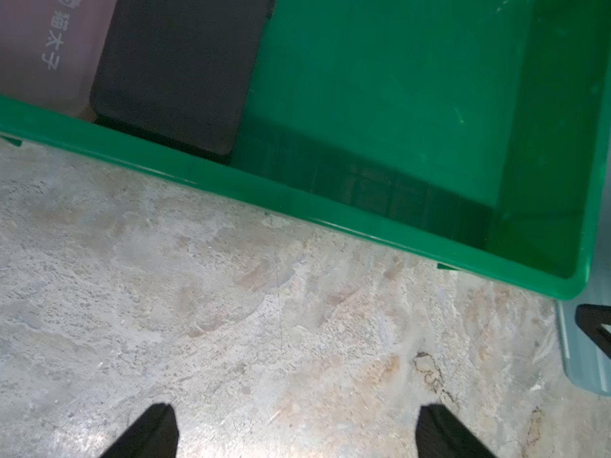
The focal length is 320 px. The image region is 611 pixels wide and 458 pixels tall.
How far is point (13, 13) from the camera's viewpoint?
0.140 meters

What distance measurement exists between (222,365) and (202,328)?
0.079 feet

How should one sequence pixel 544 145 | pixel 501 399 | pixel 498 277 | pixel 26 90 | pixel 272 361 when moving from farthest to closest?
pixel 501 399 → pixel 544 145 → pixel 272 361 → pixel 498 277 → pixel 26 90

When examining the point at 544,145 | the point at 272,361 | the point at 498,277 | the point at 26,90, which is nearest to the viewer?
the point at 26,90

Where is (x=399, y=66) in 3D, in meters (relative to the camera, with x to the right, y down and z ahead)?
(0.064, -0.104, 0.221)

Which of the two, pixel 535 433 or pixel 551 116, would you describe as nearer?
pixel 551 116

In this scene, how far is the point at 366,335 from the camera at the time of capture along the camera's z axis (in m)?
0.212

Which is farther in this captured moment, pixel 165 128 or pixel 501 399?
pixel 501 399

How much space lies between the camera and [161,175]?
122mm

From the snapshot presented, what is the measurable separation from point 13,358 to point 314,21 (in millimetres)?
245

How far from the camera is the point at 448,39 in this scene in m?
0.233

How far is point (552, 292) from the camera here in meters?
0.180

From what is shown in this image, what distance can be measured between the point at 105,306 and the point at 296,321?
10.8 cm

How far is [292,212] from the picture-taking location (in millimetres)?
137

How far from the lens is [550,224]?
205 millimetres

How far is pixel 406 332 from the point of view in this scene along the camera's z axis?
0.221 meters

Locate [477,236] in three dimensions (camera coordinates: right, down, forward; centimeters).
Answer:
(12.7, 0.5, 23.7)

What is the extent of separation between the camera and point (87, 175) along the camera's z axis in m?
0.167

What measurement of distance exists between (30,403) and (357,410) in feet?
0.610

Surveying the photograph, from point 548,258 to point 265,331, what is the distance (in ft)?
0.598

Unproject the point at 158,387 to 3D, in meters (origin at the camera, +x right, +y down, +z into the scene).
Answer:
(-0.083, 0.084, 0.173)

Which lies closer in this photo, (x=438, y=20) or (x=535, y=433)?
(x=438, y=20)

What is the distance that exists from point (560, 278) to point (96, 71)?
0.269m
